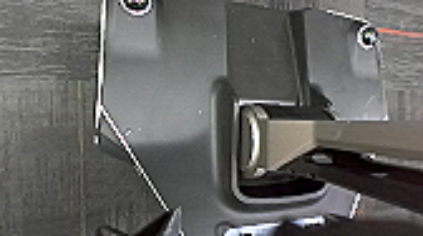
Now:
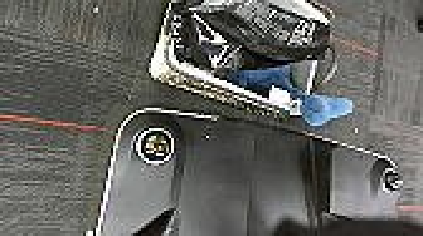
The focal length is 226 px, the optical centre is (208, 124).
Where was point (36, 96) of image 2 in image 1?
[43, 21]
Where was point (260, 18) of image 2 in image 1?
out of view
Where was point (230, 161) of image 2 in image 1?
[205, 18]
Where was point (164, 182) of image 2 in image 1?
[149, 30]
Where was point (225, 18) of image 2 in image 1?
out of view
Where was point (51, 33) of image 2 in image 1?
out of view
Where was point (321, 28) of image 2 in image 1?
out of view
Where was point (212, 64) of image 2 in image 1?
out of view
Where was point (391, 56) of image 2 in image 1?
out of view
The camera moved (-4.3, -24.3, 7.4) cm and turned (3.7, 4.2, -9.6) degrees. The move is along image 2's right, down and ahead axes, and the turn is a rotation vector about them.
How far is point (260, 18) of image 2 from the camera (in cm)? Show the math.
Same point in image 1: out of view, so can't triangulate
Estimated depth ≈ 44.7 cm
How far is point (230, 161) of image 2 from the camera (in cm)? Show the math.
Same point in image 1: (205, 18)
Lens distortion: small
Corrected for the turn = (205, 18) rotated by (-3.7, -4.2, 9.6) degrees = (205, 35)
Shift in y = 35 - 161 = -126 px
Pixels from centre = 35 - 124 = -89 px
Depth = (focal length × move down - pixels from centre × move ahead) / shift = (226 × (-24.3) - (-89) × 7.4) / (-126) = (-5491.8 - (-658.6)) / (-126) = -4833.2 / (-126) = 38.4 cm
